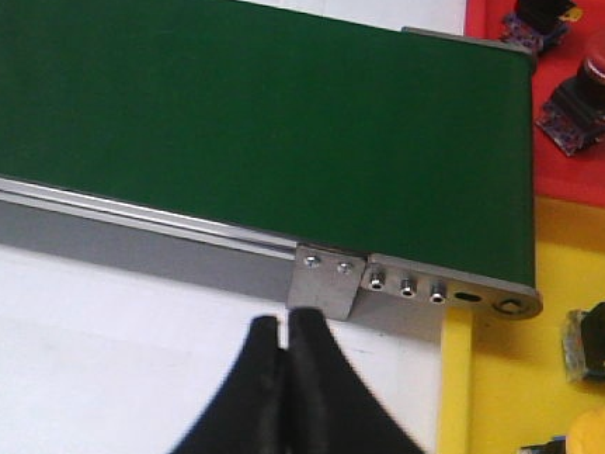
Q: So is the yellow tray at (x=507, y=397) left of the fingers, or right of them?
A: Right
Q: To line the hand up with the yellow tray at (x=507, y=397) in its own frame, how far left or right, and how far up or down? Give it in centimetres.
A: 11.2 centimetres right / 15.4 centimetres down
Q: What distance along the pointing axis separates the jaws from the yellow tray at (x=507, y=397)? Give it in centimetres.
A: 18.8 centimetres
